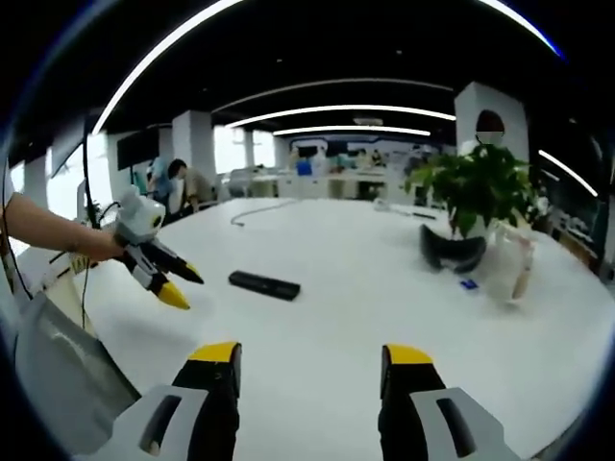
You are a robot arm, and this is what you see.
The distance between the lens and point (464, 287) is 32.9 cm.
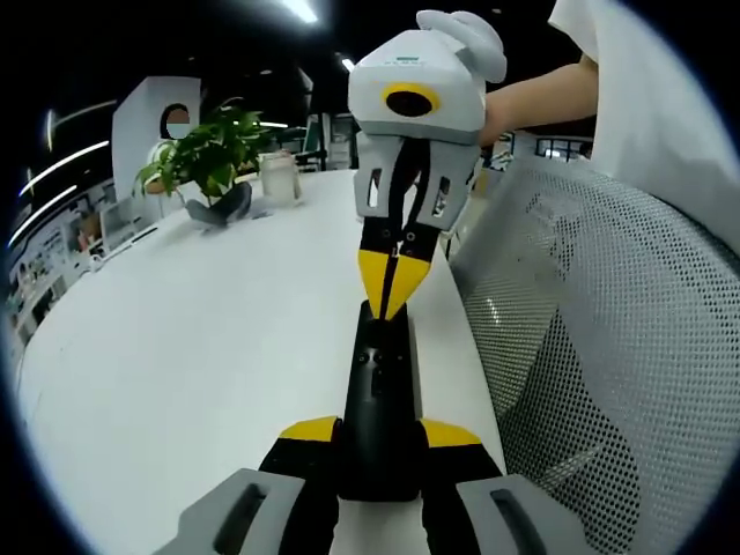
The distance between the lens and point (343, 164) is 535.7 cm.
